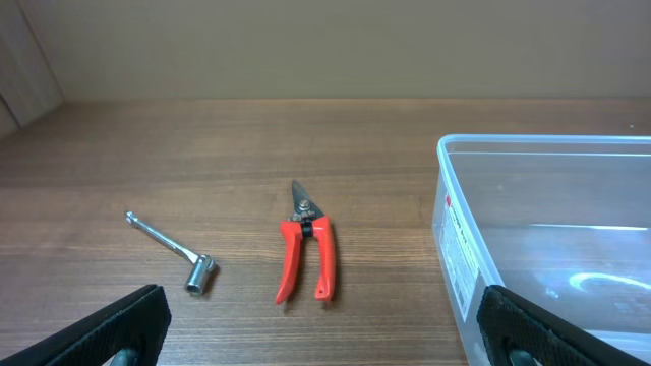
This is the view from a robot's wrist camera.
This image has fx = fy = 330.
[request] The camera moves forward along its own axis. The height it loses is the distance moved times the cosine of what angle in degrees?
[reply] ~53°
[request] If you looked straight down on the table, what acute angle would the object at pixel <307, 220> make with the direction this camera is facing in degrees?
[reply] ~0°
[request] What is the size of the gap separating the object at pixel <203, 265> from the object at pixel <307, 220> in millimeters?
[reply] ~62 mm
